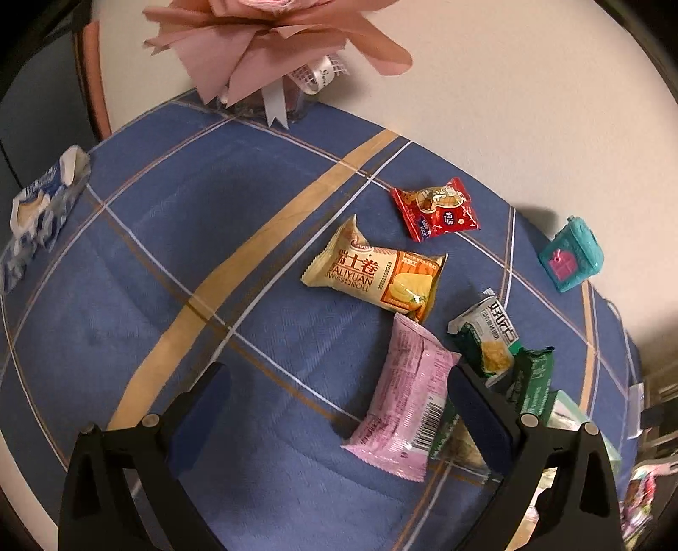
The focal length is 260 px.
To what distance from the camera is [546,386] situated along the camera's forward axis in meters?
0.17

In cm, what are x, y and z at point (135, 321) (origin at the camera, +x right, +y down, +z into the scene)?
(-16.3, 2.5, 16.2)

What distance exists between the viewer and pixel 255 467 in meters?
0.14

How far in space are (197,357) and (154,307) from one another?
57 millimetres

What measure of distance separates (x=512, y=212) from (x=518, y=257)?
9.9 centimetres

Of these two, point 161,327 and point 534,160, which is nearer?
point 161,327

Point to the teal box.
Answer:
(572, 259)

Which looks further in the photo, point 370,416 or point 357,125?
point 357,125

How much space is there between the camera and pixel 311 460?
0.488 ft

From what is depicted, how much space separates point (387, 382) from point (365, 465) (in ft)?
0.21

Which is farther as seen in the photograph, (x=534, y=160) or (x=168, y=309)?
(x=534, y=160)

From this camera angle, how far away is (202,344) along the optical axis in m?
0.17

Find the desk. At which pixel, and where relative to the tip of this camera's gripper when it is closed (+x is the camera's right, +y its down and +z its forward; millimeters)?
(178, 263), offset (-136, -59, 62)

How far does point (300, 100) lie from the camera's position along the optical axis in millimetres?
306

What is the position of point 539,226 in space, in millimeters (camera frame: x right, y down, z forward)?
(342, -110, 336)

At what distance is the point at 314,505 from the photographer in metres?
0.13

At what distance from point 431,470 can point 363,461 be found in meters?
0.06

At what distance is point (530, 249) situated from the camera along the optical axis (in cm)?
30.1

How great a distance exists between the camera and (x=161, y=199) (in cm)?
21.8
